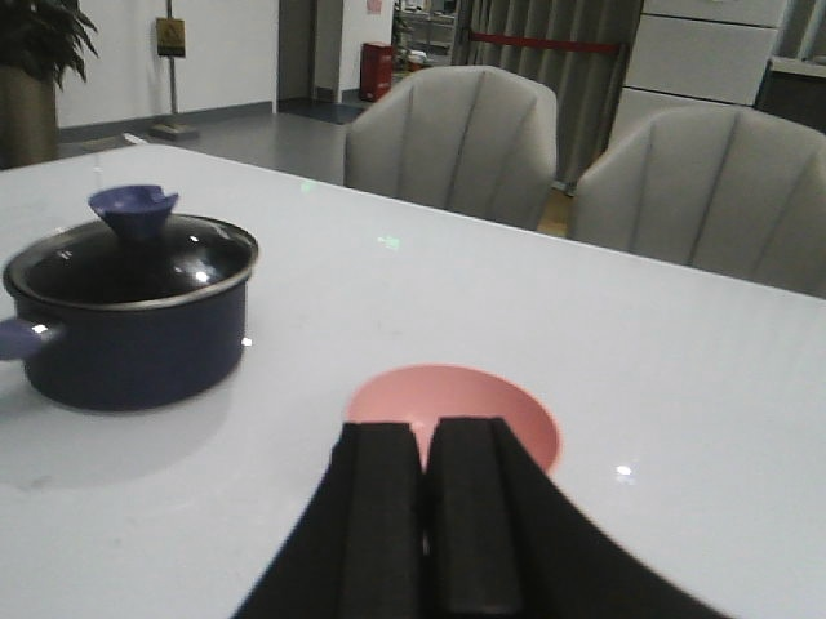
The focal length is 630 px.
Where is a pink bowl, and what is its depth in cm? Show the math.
Location: (414, 393)
Edge pixels: (347, 411), (552, 420)
Size in pixels = sqrt((552 - 347)^2 + (420 - 411)^2) = 205 px
Actual size ≈ 13.4 cm
Depth = focal length * actual size / size in pixels = 630 * 13.4 / 205 = 41.2 cm
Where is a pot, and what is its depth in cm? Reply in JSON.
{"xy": [130, 299], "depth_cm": 42.1}
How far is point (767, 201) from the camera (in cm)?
116.9
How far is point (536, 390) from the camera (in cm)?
54.3
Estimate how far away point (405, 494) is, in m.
0.09
